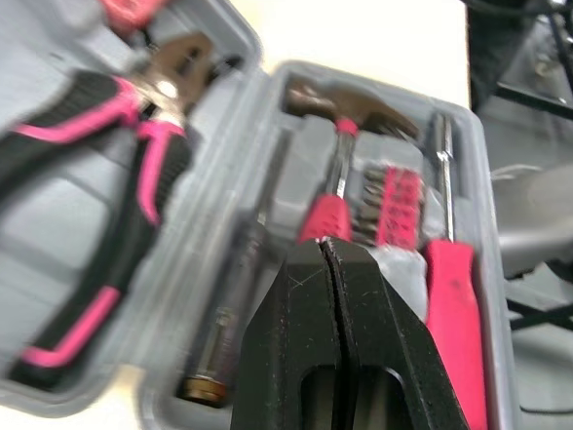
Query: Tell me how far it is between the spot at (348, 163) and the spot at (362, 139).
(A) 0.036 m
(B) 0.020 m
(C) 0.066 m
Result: (B)
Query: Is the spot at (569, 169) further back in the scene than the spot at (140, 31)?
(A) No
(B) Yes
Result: (B)
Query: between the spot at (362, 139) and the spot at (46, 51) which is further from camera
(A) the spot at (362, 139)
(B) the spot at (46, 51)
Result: (A)
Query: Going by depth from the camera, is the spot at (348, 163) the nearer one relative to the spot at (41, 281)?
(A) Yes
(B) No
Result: (B)
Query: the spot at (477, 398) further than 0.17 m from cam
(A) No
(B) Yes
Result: (A)
